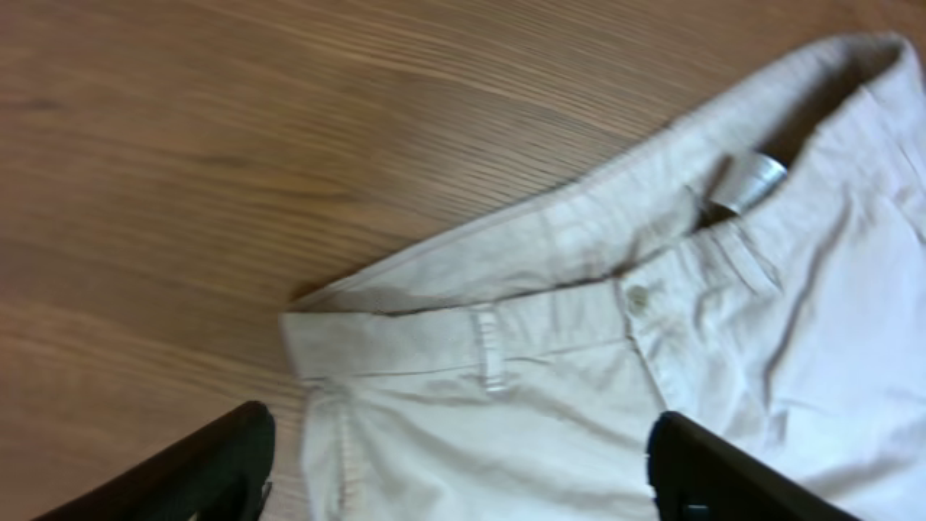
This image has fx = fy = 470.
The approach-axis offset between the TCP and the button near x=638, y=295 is 0.20 m.
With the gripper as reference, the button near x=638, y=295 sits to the right.
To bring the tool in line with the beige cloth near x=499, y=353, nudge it right.
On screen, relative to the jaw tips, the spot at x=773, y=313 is higher.
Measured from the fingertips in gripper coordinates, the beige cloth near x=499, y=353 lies 0.02 m right, 0.12 m down and 0.18 m forward.
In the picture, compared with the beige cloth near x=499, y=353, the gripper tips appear lower.
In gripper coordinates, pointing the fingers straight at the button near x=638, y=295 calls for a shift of 0.12 m right and 0.09 m down.
